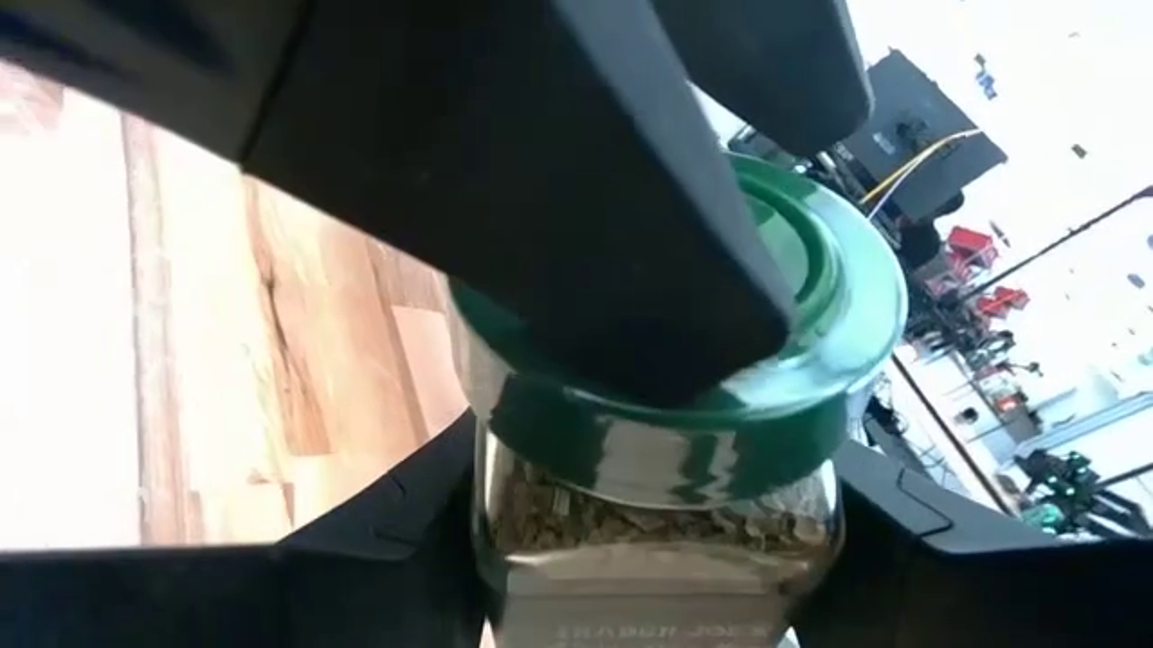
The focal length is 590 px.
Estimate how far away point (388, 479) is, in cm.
7.2
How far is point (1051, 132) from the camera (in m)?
2.76
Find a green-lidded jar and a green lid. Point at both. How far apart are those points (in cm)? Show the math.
Green-lidded jar: pixel (658, 530), depth ≈ 6.6 cm
Green lid: pixel (714, 450), depth ≈ 5.6 cm
Difference across the image ≈ 1.2 cm
Depth difference = 6.6 - 5.6 = 1.0 cm
Distance = √(difference across the image² + depth difference²) = √(1.2² + 1.0²) = 1.6 cm
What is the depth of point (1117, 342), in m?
2.73
